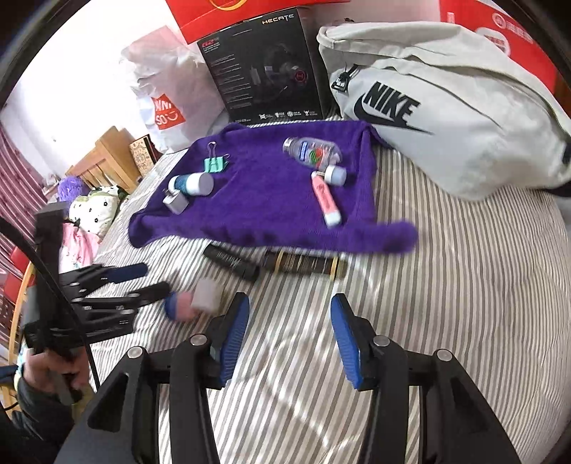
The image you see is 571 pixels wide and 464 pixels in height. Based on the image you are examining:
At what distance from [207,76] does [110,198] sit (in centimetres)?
95.5

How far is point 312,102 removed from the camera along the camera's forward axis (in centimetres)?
34.9

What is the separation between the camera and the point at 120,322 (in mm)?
130

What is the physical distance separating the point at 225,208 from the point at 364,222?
18.9 centimetres

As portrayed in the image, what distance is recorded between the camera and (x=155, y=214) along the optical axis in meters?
0.304

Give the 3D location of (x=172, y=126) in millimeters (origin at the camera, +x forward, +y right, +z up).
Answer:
(380, -257, 253)

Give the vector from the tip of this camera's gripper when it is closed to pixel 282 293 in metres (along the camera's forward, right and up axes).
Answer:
(0.080, -0.009, -0.013)

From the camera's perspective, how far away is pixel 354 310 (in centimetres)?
18.2

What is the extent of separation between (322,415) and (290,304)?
10.8 cm

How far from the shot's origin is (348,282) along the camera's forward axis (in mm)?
198

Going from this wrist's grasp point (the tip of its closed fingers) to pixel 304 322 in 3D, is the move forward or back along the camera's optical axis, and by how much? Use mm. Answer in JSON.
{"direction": "forward", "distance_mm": 59}

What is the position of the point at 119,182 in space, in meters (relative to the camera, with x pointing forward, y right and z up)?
(0.922, -0.955, 0.336)

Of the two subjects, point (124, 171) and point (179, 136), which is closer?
point (179, 136)

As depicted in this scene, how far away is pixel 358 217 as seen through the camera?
0.622 ft

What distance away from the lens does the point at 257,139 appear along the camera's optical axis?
1.142 feet

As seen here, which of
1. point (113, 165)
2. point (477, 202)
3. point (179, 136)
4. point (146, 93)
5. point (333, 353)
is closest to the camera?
point (333, 353)

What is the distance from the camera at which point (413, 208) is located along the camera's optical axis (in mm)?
223

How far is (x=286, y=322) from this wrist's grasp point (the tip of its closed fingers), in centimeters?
7.2

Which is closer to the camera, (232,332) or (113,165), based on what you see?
(232,332)

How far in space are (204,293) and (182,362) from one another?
0.149 m

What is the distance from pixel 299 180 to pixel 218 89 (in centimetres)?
30.1

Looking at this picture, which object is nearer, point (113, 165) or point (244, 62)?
point (244, 62)

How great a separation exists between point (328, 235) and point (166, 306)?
0.188 meters

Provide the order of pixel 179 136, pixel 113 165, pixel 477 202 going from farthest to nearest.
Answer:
pixel 113 165 → pixel 179 136 → pixel 477 202

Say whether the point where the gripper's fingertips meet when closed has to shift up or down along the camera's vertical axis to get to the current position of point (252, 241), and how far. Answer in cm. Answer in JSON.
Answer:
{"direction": "up", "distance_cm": 3.8}

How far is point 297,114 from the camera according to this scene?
15.02 inches

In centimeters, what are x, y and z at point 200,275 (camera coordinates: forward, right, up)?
(24.5, -10.7, -3.9)
